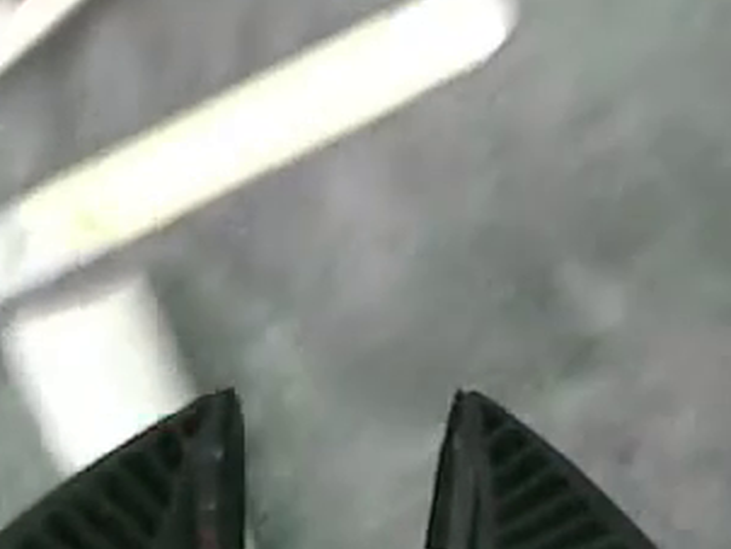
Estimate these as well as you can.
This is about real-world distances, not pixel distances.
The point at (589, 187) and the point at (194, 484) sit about 8 cm from each other.
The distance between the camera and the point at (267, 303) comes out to 17 cm.
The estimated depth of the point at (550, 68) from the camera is 15 cm.
